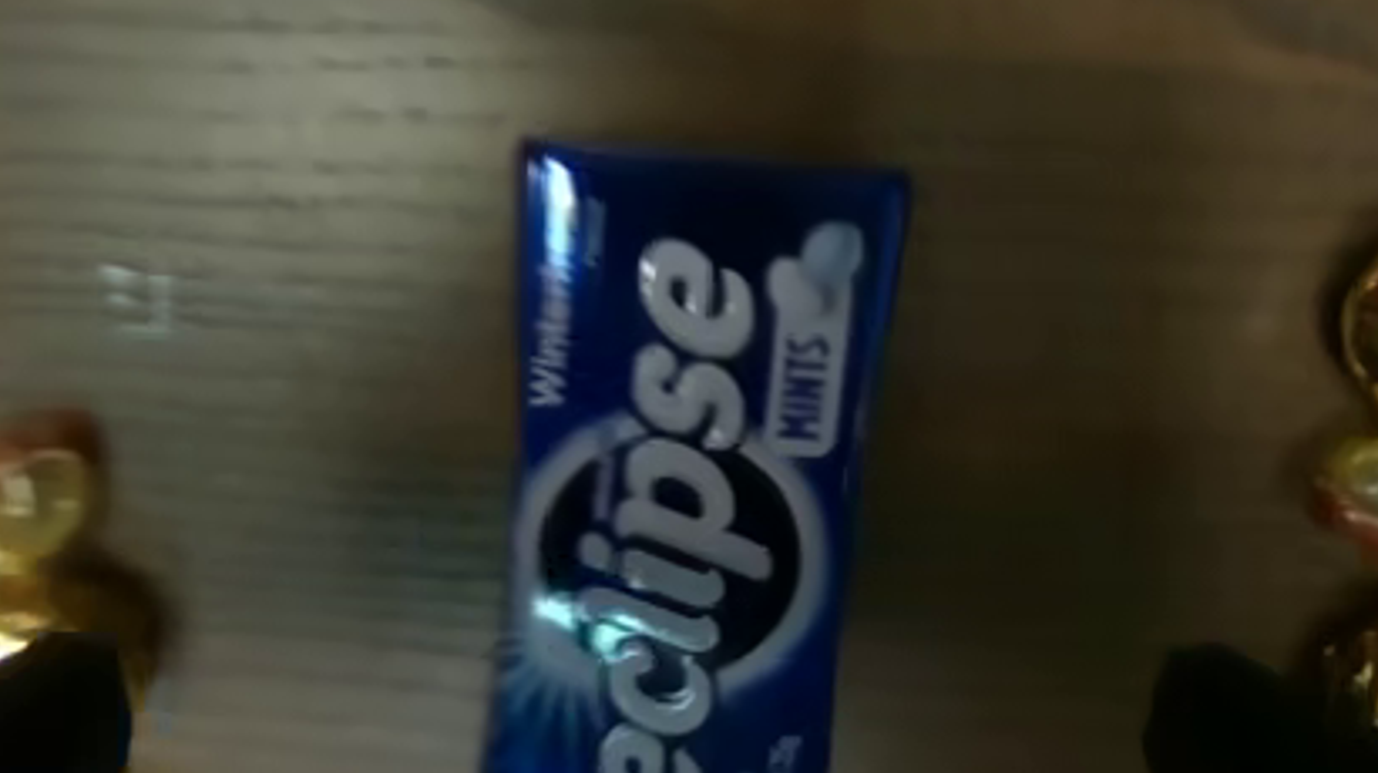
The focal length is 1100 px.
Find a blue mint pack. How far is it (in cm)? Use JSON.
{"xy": [690, 546], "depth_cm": 10.7}
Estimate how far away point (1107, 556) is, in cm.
13.4
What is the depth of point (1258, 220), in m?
0.13
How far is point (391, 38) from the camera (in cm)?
12.5
